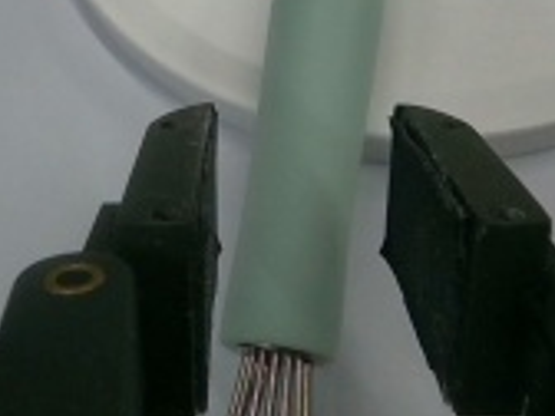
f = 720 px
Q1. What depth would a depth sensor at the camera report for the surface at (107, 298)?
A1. Roughly 0.068 meters.

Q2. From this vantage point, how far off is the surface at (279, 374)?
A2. Roughly 0.129 meters.

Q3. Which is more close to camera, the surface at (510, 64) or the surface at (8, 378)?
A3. The surface at (8, 378).

